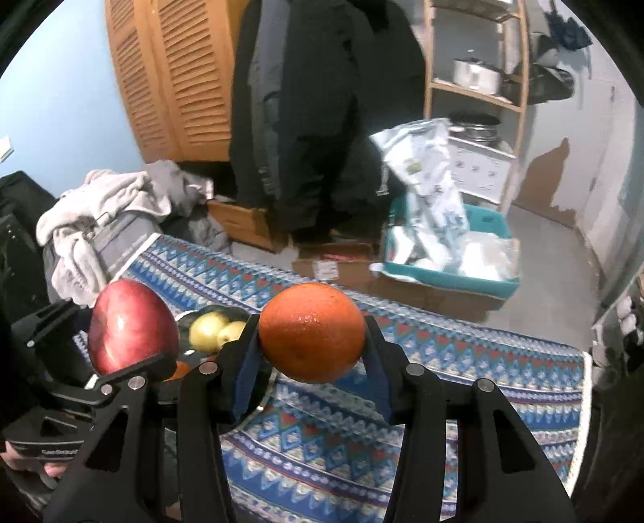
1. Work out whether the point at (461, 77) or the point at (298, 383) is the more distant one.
point at (461, 77)
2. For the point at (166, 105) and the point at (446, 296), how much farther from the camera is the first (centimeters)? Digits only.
17.4
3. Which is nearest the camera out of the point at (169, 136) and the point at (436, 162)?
point at (436, 162)
